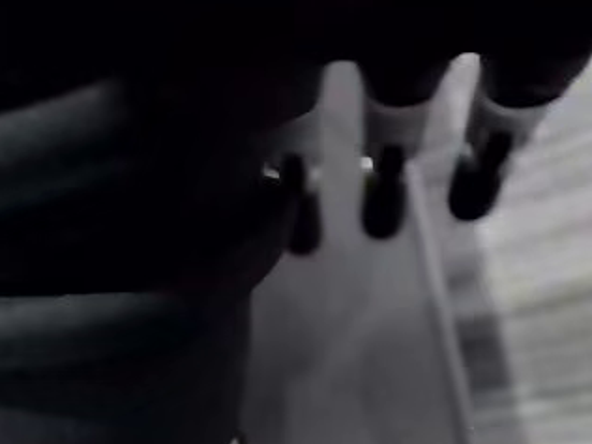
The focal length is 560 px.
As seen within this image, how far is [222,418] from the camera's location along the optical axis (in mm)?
70

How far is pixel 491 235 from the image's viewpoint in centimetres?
57.9

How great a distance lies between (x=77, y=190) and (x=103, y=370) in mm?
19

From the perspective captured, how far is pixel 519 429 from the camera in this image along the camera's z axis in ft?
1.723

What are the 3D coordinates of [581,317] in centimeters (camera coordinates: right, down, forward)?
(27.3, 9.1, 52.2)

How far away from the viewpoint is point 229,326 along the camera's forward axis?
66mm

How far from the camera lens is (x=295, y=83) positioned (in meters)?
0.066

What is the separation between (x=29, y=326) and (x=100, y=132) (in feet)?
0.067

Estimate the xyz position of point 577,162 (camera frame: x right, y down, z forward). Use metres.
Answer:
(0.276, -0.058, 0.554)

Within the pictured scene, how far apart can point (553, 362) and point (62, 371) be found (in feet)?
1.816

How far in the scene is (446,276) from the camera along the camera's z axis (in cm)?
59.3

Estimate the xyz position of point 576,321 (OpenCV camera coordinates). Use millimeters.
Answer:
(269, 95, 523)

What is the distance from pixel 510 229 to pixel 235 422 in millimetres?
547

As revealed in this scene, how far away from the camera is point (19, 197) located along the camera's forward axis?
5.1cm

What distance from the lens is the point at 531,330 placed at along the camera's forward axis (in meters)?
0.540

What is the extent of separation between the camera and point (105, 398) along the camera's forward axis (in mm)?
60
